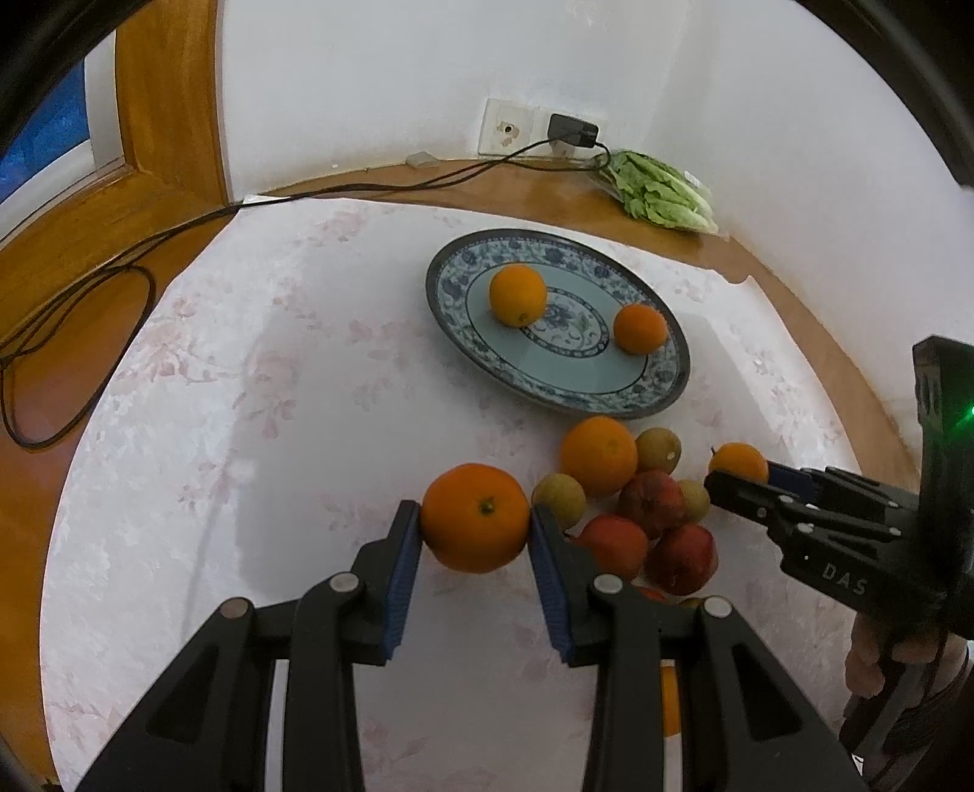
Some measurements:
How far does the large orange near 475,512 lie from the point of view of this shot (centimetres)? about 10.5 centimetres
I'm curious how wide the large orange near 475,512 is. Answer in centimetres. about 3.3 centimetres
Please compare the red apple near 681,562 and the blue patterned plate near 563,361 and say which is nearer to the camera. the red apple
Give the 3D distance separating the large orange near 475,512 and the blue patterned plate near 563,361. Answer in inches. about 5.0 inches
